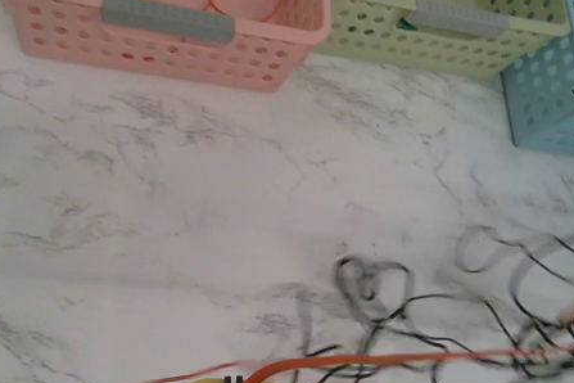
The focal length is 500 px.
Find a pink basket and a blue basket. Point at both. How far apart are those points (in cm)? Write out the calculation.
Pink basket: at (78, 18), depth ≈ 30.8 cm
Blue basket: at (563, 89), depth ≈ 39.7 cm
Offset across the image ≈ 36.1 cm
Depth offset = 39.7 - 30.8 = 8.9 cm
Distance = √(offset across the image² + depth offset²) = √(36.1² + 8.9²) = 37.2 cm
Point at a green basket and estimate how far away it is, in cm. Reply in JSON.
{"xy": [457, 10], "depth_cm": 36.0}
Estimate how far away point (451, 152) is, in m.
0.43
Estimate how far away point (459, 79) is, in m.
0.46
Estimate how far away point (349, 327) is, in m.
0.36
